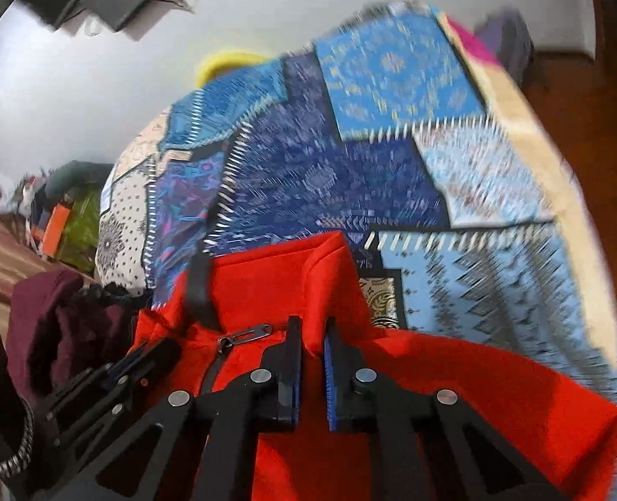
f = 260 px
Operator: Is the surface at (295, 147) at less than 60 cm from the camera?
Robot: Yes.
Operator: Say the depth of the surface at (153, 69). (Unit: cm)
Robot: The camera's distance to the surface at (153, 69) comes out to 76.6 cm.
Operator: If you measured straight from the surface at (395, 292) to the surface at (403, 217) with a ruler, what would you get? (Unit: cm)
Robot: Between the surface at (395, 292) and the surface at (403, 217), the distance is 6.7 cm.
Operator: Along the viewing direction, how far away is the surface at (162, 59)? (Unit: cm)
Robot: The camera is separated from the surface at (162, 59) by 74.1 cm.
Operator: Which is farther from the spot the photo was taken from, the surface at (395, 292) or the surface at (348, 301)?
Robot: Comparing the surface at (348, 301) and the surface at (395, 292), the more distant object is the surface at (395, 292).
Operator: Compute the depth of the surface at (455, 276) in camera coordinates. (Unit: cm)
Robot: The distance between the lens and the surface at (455, 276) is 17.3 cm.
